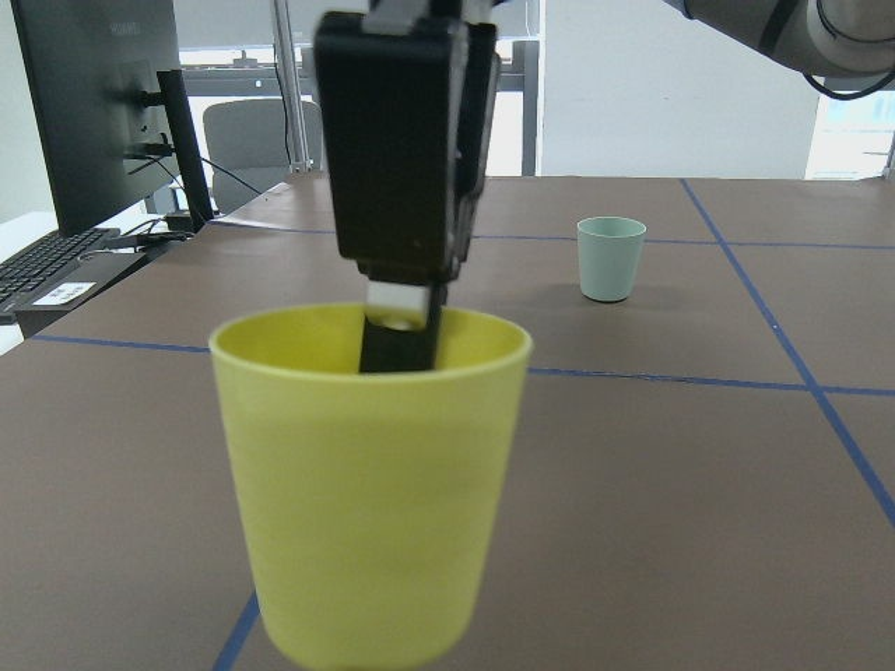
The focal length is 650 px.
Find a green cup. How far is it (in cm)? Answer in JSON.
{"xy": [610, 241], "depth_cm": 71.9}
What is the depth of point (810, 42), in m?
0.422
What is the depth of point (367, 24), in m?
0.143
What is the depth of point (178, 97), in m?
1.078
